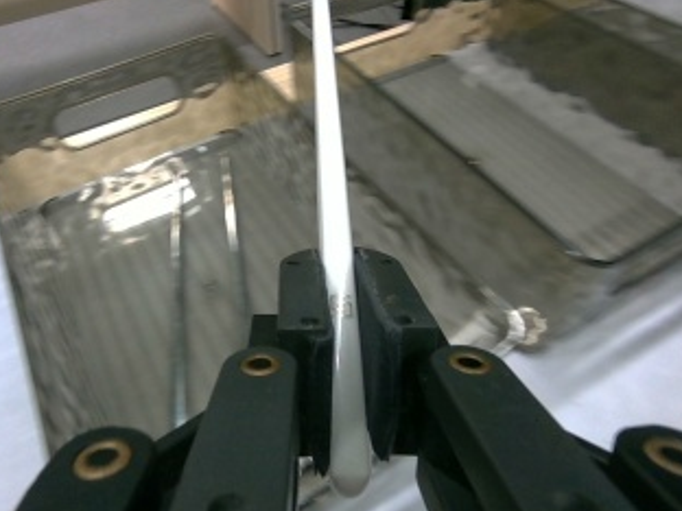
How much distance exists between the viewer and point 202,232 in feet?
0.95

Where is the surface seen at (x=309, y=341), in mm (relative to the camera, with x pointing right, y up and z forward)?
(-5, -14, 77)

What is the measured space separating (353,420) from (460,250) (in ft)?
0.60

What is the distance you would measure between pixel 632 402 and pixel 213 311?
20.9 centimetres

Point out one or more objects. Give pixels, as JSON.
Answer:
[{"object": "long white stick", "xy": [324, 147]}]

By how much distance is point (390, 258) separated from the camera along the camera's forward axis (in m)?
0.11

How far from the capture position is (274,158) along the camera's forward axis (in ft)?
1.01

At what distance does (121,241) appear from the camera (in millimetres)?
284

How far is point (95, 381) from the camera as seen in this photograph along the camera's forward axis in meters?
0.23

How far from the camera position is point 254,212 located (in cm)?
30.1

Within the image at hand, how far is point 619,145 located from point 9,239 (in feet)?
1.16

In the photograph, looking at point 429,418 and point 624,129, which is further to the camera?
point 624,129

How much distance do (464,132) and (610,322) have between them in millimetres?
167

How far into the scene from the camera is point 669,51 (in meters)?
0.31

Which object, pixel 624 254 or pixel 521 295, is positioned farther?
pixel 521 295

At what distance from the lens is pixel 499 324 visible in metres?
0.18

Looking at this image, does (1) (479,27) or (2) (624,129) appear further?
(1) (479,27)

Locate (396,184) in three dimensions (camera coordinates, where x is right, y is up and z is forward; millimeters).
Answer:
(32, 42, 284)
